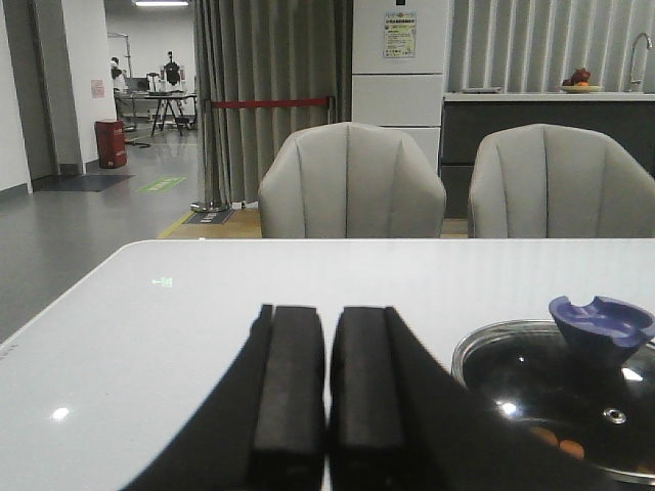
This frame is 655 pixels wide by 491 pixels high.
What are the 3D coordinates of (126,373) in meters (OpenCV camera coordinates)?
(-0.195, 0.146, 0.489)

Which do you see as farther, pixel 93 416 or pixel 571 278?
pixel 571 278

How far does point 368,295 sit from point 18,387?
40.3 cm

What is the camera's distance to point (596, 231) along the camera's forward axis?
129.3cm

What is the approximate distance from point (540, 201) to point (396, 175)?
38.5cm

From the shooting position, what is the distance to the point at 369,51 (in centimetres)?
302.3

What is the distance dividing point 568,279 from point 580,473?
74.0 cm

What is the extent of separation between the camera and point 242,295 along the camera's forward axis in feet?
2.207

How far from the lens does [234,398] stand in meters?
0.079

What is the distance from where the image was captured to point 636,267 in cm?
77.5

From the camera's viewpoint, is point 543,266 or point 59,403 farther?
point 543,266

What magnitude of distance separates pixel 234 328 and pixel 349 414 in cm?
51.9

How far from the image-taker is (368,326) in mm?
102

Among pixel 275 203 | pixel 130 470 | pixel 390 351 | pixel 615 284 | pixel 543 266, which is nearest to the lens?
pixel 390 351

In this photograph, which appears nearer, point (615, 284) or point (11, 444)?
point (11, 444)

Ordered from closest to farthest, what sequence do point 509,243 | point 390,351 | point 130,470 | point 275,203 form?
1. point 390,351
2. point 130,470
3. point 509,243
4. point 275,203

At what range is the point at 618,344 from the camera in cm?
29.2

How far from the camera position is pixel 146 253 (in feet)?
2.722

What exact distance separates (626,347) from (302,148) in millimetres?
1102

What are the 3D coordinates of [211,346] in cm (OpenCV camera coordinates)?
(-12.6, 13.3, 54.1)

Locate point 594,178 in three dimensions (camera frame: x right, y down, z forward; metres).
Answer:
(0.677, -0.112, 1.289)

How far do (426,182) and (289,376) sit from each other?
121.4 centimetres

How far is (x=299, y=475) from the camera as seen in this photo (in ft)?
0.238
